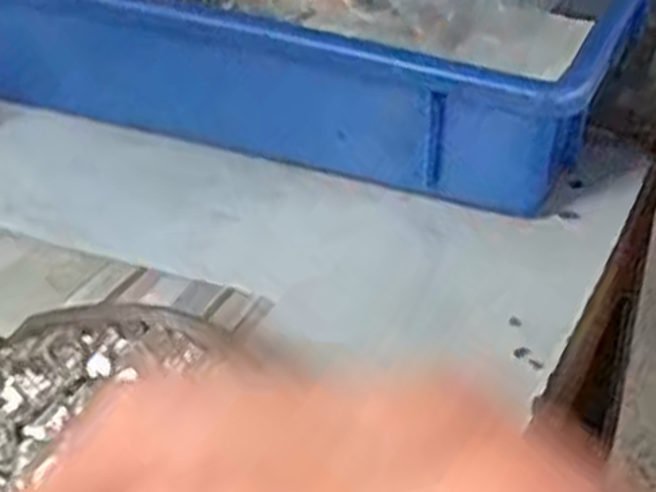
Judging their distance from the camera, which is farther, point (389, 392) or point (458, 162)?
point (458, 162)

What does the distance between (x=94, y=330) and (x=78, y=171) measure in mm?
139

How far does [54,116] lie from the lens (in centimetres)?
54.4

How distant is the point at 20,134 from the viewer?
529mm

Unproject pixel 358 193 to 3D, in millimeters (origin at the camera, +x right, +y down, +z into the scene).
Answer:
(15, -25, 485)

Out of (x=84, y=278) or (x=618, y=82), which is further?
(x=618, y=82)

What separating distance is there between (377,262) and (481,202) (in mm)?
61

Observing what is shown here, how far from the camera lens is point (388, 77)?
0.446 m

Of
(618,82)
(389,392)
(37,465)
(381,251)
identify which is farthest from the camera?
(618,82)

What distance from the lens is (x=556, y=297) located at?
1.347 ft

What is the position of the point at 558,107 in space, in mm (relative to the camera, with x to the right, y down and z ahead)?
(96, -58, 417)

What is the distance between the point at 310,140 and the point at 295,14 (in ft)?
0.604

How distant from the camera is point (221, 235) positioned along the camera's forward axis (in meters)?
0.459

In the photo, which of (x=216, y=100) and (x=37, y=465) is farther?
(x=216, y=100)

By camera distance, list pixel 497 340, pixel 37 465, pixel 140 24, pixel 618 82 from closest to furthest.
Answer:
pixel 37 465, pixel 497 340, pixel 140 24, pixel 618 82

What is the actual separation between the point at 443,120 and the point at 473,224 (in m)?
0.053

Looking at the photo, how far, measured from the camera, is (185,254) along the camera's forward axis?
448 mm

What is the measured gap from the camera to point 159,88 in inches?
20.26

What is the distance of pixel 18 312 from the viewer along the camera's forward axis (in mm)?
419

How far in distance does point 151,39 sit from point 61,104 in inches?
3.15

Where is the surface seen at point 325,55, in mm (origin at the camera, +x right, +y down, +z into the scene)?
(-1, -84, 455)

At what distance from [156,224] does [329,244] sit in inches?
2.99

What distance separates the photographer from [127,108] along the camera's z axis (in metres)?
0.536
